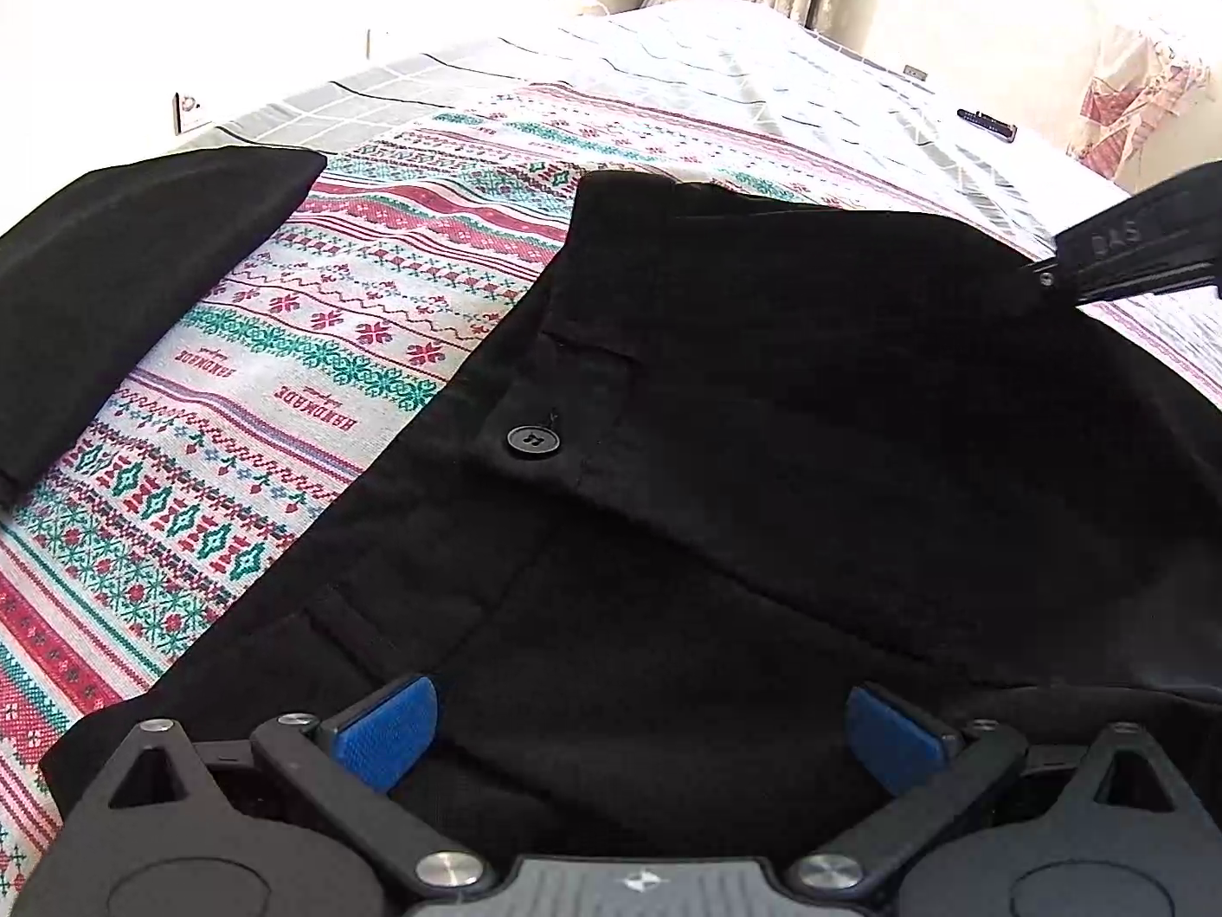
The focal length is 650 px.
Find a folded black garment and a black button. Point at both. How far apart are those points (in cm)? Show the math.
Folded black garment: at (117, 287), depth ≈ 20.9 cm
Black button: at (531, 440), depth ≈ 20.7 cm
Offset across the image ≈ 22.5 cm
Depth offset = 20.9 - 20.7 = 0.2 cm
Distance = √(offset across the image² + depth offset²) = √(22.5² + 0.2²) = 22.5 cm
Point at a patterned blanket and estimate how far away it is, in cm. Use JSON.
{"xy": [316, 332], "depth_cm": 24.9}
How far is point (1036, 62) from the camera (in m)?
1.459
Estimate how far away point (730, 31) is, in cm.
88.6
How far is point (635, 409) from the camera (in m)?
0.226
